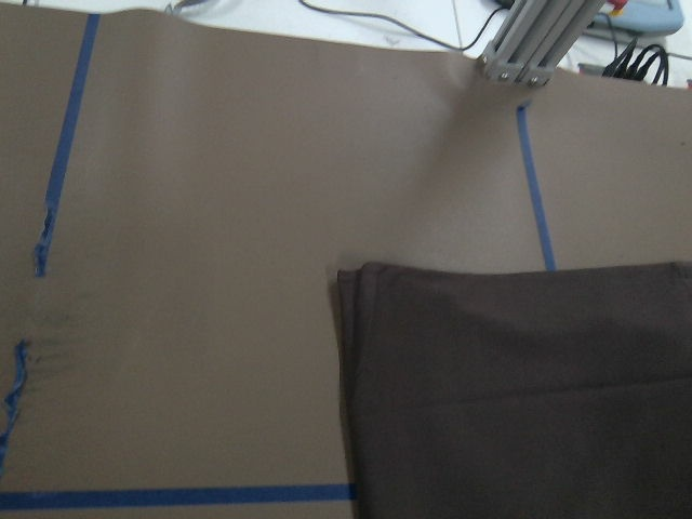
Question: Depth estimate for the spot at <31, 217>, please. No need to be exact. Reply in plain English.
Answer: It's about 36cm away.

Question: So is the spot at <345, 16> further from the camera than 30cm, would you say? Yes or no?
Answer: yes

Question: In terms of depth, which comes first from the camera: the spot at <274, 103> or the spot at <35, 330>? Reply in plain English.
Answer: the spot at <35, 330>

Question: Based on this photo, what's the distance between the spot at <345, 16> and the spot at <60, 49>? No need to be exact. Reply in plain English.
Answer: They're about 36cm apart.

